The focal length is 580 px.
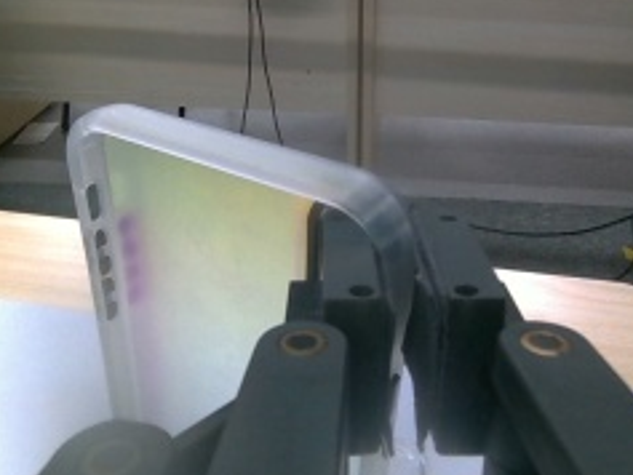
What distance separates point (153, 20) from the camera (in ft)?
4.451

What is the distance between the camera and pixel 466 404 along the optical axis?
0.071 meters

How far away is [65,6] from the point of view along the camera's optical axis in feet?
4.489

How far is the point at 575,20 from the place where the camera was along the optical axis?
1.221 m

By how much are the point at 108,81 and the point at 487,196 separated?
42.25 inches

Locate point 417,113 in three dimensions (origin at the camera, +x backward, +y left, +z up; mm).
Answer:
(-1420, -252, 308)

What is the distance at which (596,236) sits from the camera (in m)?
1.501

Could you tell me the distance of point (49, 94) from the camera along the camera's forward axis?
1532mm

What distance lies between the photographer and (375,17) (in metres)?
1.292

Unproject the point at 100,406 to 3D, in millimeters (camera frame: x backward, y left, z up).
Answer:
(-278, 101, -79)

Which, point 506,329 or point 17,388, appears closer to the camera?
point 506,329

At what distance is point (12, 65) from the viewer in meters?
1.492

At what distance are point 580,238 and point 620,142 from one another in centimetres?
50.9

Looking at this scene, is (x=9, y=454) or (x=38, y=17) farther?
(x=38, y=17)

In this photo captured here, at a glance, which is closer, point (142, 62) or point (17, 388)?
point (17, 388)

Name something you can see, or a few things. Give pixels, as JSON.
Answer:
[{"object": "translucent phone case", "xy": [215, 284]}]

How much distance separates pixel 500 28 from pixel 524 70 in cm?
11.9

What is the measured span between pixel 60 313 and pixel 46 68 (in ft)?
4.470
